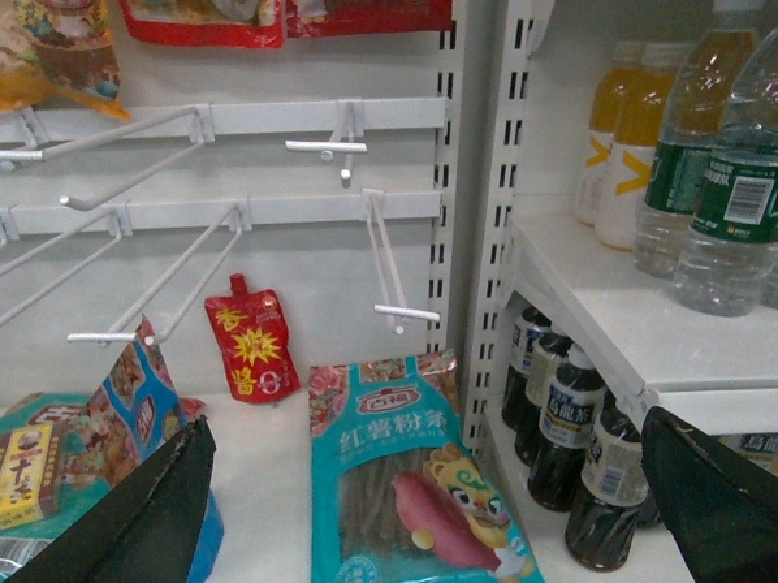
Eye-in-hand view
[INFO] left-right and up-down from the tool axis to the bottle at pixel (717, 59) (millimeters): 246 right, 46 up
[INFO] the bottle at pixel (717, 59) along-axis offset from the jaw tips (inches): 14.0
